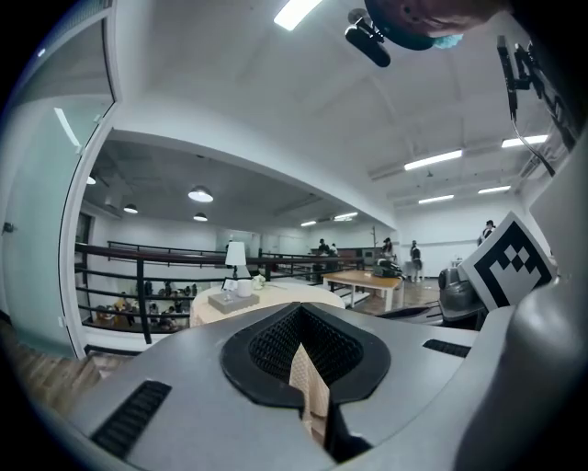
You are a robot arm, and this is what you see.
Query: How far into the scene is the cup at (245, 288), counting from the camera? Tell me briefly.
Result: It's about 0.72 m away.
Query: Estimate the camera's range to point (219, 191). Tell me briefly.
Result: That's 4.46 m.
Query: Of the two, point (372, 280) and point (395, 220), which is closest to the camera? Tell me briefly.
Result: Point (372, 280) is in front.
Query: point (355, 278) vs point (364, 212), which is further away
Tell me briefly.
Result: Point (364, 212), by depth.
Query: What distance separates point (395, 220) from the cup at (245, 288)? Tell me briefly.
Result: About 6.42 m.
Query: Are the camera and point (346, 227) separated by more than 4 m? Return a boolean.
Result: True
